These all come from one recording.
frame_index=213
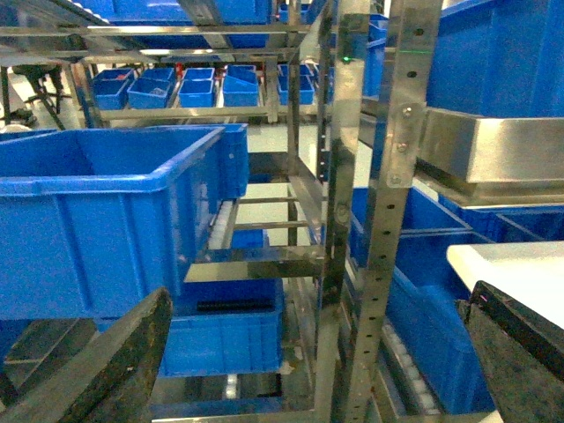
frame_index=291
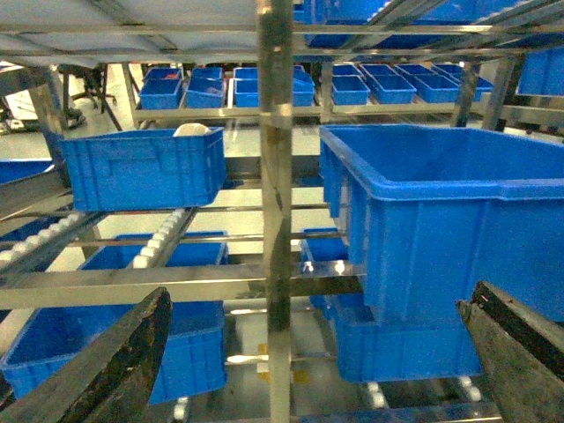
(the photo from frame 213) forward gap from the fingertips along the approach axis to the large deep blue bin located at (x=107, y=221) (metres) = 0.235
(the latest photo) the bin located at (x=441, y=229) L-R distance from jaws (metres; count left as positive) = -0.142
